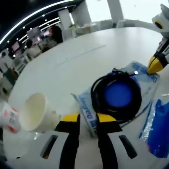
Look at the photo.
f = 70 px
Input: What distance separates the tipped cream paper cup at <37, 112> from the camera?
Output: It's about 3.6 in away.
Input: what is distance of the broad white round table at <77, 60> to the camera
Output: Around 13.0 in.
Input: I'm checking: the spot at <49, 108> further than 6.2 in from the camera? Write 1 for yes and 0 for no.
Output: 0
Input: Which one is closer to the lens, the spot at <91, 108> or the spot at <122, 31>, in this image?
Output: The spot at <91, 108> is closer.
Input: How far would I have to move to get from the spot at <122, 31> to the tipped cream paper cup at <37, 112> in a straight line?
Output: My estimate is 40.8 in.
Input: Estimate the distance between the camera and the spot at <77, 61>.
Output: Around 12.6 in.
